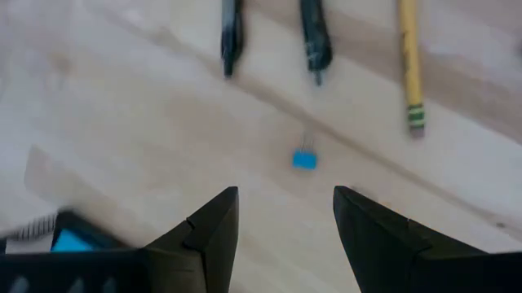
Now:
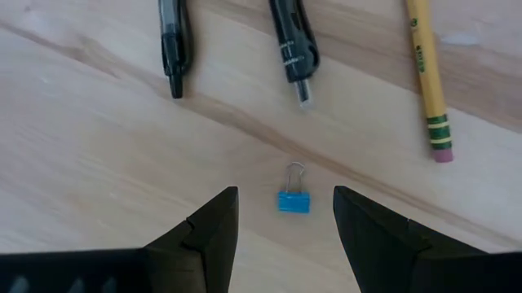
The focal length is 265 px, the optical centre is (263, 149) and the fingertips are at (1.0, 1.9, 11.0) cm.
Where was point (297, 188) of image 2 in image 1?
[309, 150]
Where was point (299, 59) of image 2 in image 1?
[318, 56]
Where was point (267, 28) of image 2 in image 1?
[297, 30]
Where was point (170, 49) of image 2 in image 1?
[226, 43]
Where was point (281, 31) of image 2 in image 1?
[307, 34]
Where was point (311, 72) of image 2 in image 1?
[326, 65]
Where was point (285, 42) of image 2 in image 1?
[309, 42]
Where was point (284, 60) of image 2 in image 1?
[307, 55]
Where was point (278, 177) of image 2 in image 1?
[294, 141]
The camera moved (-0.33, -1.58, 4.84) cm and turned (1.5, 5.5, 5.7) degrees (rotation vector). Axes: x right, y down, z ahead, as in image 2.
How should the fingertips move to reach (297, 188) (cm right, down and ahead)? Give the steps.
Same point in image 1: (309, 150)
Lens distortion: small
Without the rotation = (309, 150) rotated by (-1.5, -5.5, -5.7) degrees = (283, 154)
Disparity in y = 154 − 188 = -34 px
Pixels from centre = 154 − 149 = 5 px
Depth = (focal length × move down − pixels from centre × move ahead) / disparity = (265 × (-1.58) − 5 × 4.84) / (-34) = (-418.7 − 24.2) / (-34) = -442.9 / (-34) = 13.0 cm
Right of the camera = (x − centre x) × depth / focal length = (297 − 263) × 13.0 / 265 = 1.7 cm
Down from the camera = (y − centre y) × depth / focal length = (188 − 149) × 13.0 / 265 = 1.9 cm
Offset = (right, down, depth) − fingertips = (1.7, 1.9, 13.0) − (1.0, 1.9, 11.0) = (0.7, 0.0, 2.0) cm
Would closing now pinch that exact spot? no
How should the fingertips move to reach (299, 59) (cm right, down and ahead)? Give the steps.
Same point in image 1: (318, 56)
Lens distortion: small
Without the rotation = (318, 56) rotated by (-1.5, -5.5, -5.7) degrees = (283, 61)
Disparity in x = 283 − 299 = -16 px
Pixels from centre = 283 − 263 = 20 px
Depth = (focal length × move right − pixels from centre × move ahead) / disparity = (265 × (-0.33) − 20 × 4.84) / (-16) = (-87.45 − 96.8) / (-16) = -184.25 / (-16) = 11.5 cm
Right of the camera = (x − centre x) × depth / focal length = (299 − 263) × 11.5 / 265 = 1.6 cm
Down from the camera = (y − centre y) × depth / focal length = (59 − 149) × 11.5 / 265 = -3.9 cm
Offset = (right, down, depth) − fingertips = (1.6, -3.9, 11.5) − (1.0, 1.9, 11.0) = (0.6, -5.8, 0.5) cm
Would closing now pinch that exact spot? no
